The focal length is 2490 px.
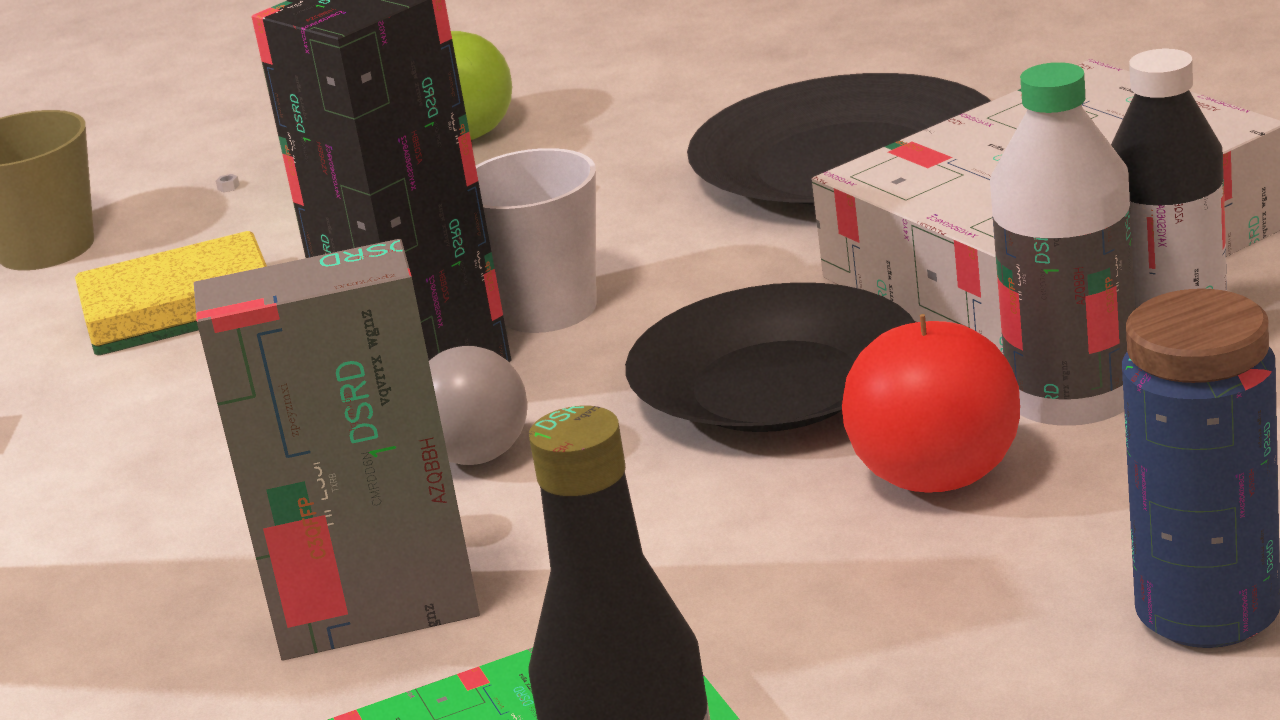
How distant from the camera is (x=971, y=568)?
1132 millimetres

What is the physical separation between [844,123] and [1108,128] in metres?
0.244

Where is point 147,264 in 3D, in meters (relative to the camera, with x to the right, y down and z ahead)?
(-0.295, -0.057, 1.494)

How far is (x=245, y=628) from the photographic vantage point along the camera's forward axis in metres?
1.172

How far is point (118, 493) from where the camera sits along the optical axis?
130.3cm

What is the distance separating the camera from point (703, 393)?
1.302m

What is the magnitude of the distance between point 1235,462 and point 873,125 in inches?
24.05

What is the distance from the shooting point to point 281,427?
109.0cm

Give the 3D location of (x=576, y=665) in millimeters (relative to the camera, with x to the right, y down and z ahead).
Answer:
(-21, 103, 841)

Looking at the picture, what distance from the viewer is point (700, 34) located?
5.820 feet

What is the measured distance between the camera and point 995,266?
1267mm

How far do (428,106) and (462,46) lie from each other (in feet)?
1.145

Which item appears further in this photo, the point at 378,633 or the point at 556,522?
the point at 378,633

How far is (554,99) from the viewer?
5.589 ft

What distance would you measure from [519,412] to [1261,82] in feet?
1.907

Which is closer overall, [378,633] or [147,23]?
[378,633]

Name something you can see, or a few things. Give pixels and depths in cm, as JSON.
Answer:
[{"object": "box", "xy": [337, 447], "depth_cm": 110.0}, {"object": "nut", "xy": [227, 183], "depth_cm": 163.7}]

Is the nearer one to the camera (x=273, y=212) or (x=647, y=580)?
(x=647, y=580)
